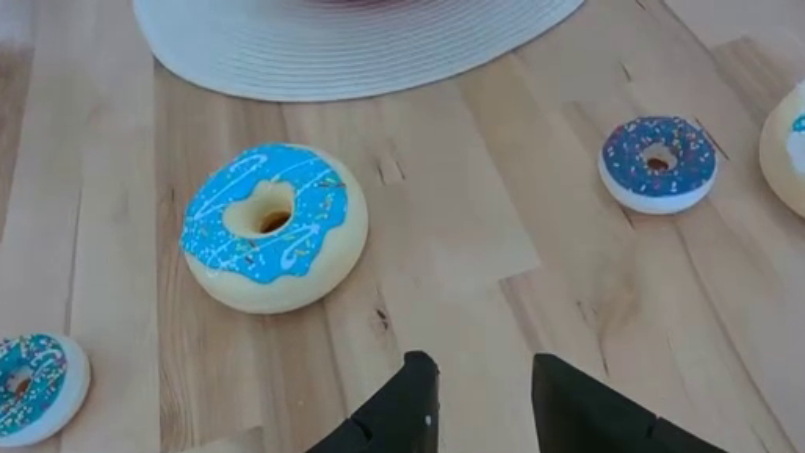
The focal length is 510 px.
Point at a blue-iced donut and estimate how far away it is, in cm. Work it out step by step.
Location: (660, 155)
Edge pixels: (600, 164), (716, 164)
Apparent size = 716 − 600 = 116 px
True size ≈ 4.7 cm
Distance from the camera = focal length × true size ÷ apparent size = 510 × 4.7 ÷ 116 = 20.7 cm
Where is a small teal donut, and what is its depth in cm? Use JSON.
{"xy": [2, 409], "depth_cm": 20.5}
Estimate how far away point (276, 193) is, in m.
0.230
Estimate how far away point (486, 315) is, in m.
0.213
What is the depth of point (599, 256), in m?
0.219
